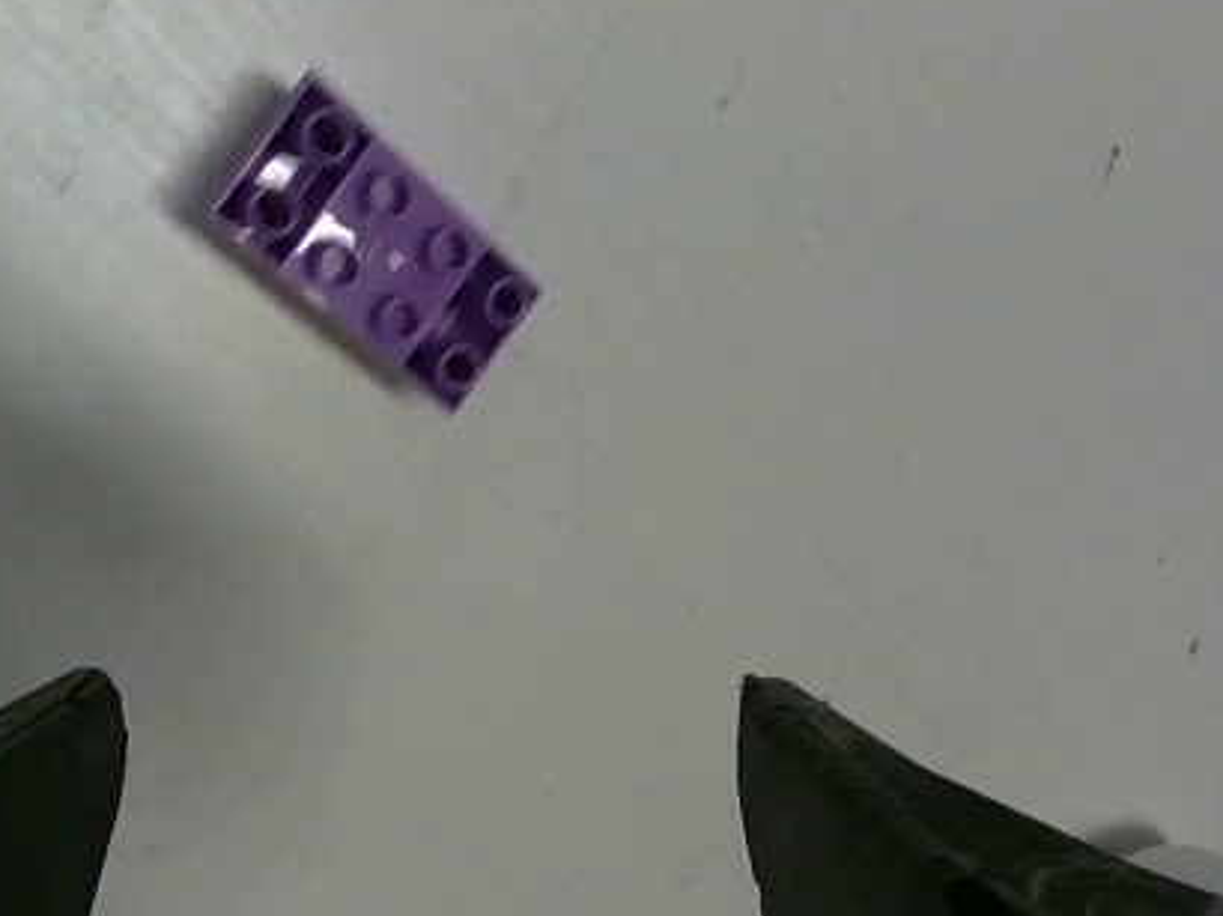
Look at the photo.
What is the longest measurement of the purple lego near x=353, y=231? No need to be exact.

6 cm.

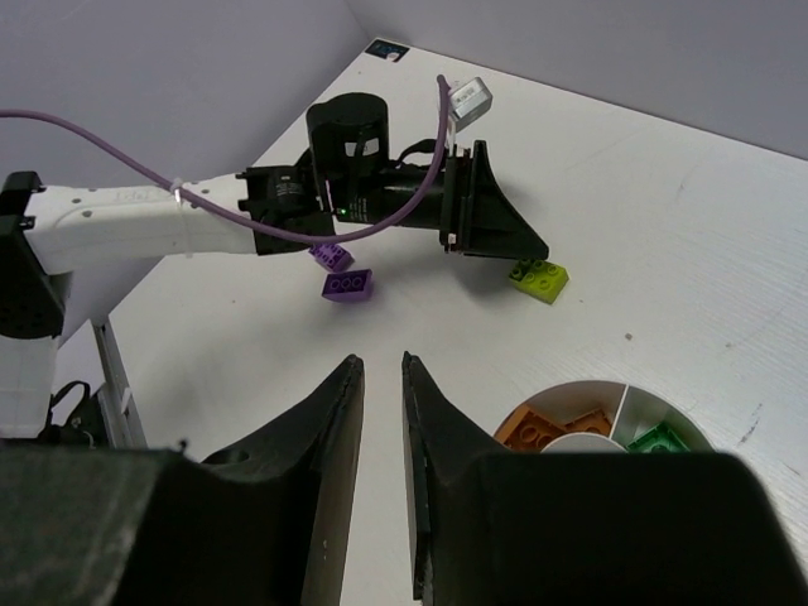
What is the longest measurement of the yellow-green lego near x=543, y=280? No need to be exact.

5 cm.

